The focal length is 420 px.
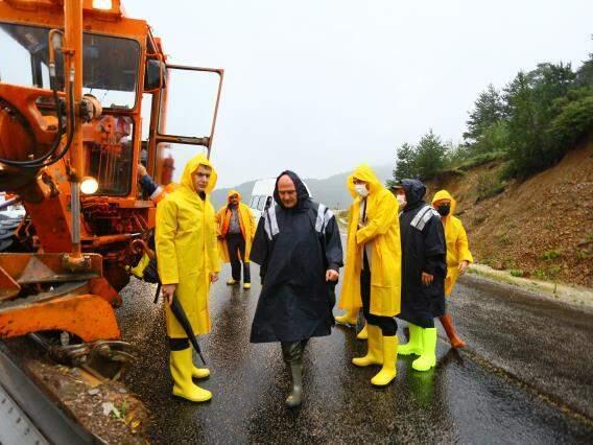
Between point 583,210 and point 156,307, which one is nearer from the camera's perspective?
point 156,307

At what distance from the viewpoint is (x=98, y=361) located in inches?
104

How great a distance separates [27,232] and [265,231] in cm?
314

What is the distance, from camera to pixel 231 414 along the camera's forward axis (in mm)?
3198

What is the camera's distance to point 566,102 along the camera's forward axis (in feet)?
44.0

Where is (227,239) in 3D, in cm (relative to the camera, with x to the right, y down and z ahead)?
(-135, 34, 804)

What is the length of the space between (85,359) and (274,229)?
5.90 feet

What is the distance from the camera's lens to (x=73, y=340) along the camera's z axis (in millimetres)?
2776

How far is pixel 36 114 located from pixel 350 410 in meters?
3.09

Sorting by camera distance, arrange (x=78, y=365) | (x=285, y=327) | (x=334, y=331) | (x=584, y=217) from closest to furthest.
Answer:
1. (x=78, y=365)
2. (x=285, y=327)
3. (x=334, y=331)
4. (x=584, y=217)

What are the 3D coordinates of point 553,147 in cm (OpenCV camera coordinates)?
(830, -241, 1348)

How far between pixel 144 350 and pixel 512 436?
11.4 feet

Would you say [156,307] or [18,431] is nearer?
[18,431]

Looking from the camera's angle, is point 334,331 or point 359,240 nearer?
point 359,240

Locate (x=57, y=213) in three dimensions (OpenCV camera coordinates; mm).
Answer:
(-2039, -75, 3526)

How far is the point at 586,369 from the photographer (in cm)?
423

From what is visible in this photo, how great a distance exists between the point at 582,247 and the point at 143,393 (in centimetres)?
985

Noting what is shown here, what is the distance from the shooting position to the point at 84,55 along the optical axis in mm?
4706

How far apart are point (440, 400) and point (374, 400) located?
559mm

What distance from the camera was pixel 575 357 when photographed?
4.55 meters

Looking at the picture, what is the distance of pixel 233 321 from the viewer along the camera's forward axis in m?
5.75

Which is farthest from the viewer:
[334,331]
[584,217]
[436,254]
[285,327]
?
[584,217]

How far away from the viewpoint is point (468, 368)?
13.8ft
